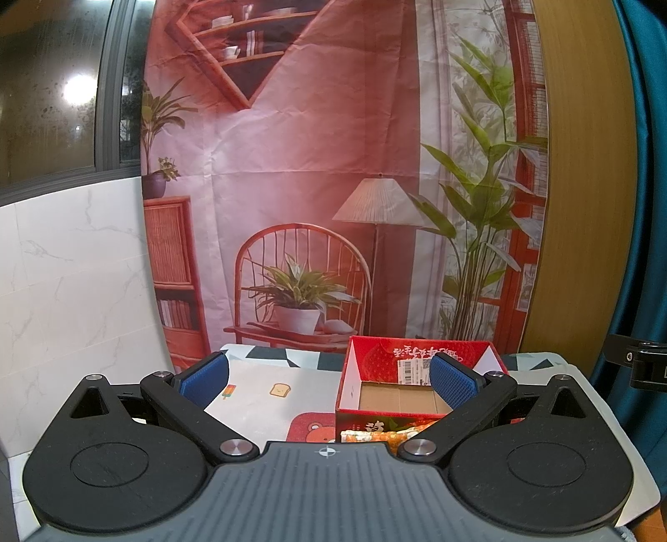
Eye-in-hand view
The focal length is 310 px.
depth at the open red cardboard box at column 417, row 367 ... 0.61 m
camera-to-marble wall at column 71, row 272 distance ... 0.82 m
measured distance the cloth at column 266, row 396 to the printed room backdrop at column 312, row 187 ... 0.52 m
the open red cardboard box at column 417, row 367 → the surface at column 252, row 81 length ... 0.81 m
